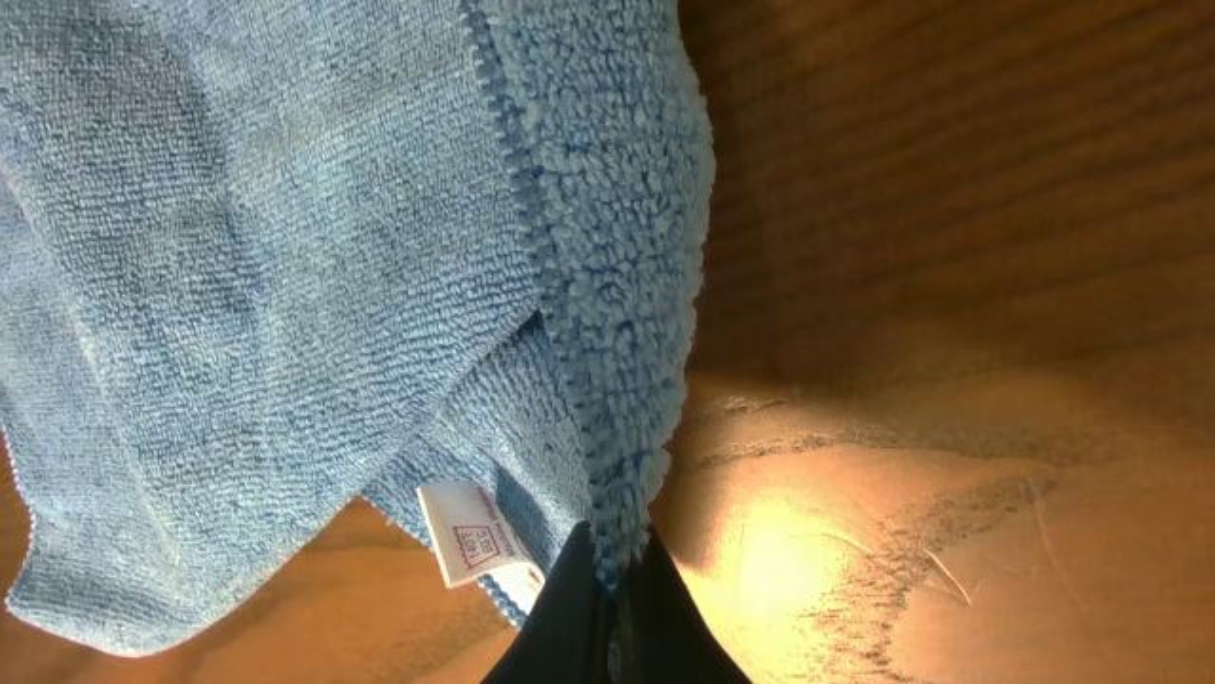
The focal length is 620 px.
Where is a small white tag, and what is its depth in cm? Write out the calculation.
Position in the image: (479, 548)
Opposite edges: (441, 571), (509, 525)
Size in the image = √((509 − 441)² + (571 − 525)²) = 82 px
True size ≈ 1.6 cm
Distance = focal length × true size ÷ size in the image = 620 × 1.6 ÷ 82 = 12.1 cm
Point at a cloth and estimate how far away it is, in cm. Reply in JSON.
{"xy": [355, 198], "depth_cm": 12.7}
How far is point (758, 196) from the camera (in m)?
0.107
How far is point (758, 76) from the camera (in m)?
0.103
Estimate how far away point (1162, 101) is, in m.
0.085
